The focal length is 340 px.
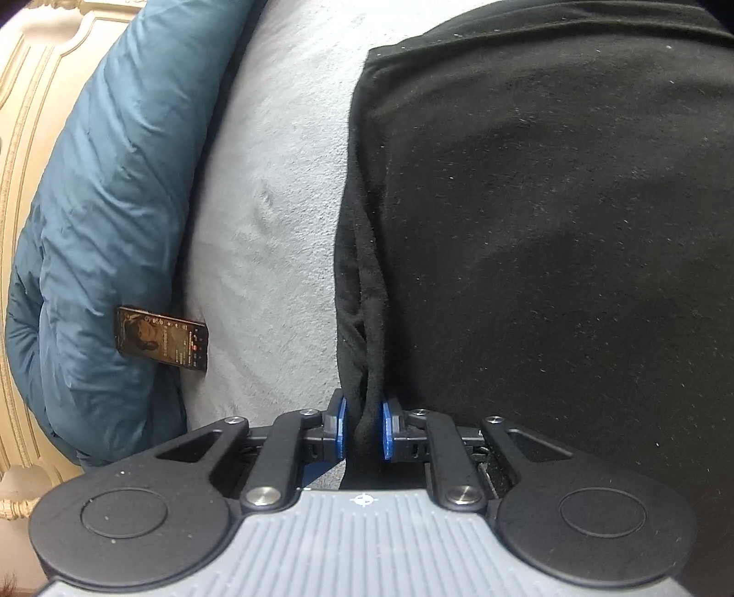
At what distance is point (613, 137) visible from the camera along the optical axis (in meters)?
0.09

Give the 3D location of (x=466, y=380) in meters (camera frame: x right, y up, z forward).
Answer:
(0.042, -0.027, 0.134)

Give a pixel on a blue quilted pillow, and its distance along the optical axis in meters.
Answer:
(115,184), 0.356 meters

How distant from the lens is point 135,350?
0.43 m

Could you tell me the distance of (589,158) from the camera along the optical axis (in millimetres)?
91

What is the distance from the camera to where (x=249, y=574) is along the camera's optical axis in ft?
0.12

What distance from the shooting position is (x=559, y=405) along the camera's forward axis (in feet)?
0.35

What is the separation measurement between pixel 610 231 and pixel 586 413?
0.207 feet

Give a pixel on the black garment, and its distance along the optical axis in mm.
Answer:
[551,230], 103 mm

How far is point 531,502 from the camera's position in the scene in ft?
0.17

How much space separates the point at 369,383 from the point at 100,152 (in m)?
0.51

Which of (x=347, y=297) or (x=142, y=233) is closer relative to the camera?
(x=347, y=297)

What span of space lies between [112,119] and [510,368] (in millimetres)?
562

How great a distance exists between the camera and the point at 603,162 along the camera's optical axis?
0.295 feet

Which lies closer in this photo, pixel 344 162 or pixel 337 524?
pixel 337 524

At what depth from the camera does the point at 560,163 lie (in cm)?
9.9

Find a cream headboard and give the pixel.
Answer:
[28, 115]

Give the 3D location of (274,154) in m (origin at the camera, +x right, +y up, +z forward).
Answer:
(-0.085, 0.149, 0.288)

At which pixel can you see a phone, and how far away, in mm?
(161, 338), 429 mm

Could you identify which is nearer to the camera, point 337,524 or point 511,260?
point 337,524

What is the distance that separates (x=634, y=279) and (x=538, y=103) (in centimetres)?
7.4
